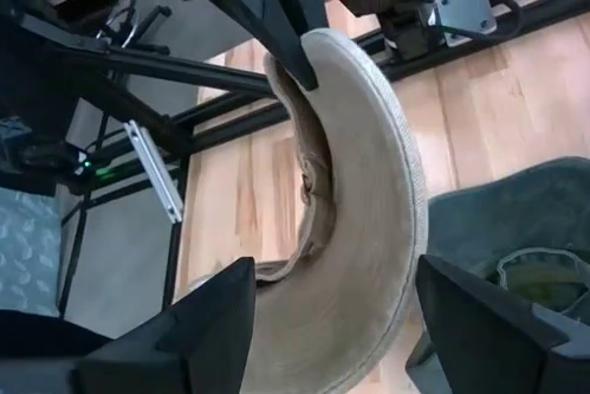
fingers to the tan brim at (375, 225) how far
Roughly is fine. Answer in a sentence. The separation between the fingertips and the tan brim at (375, 225) measures 3 cm.
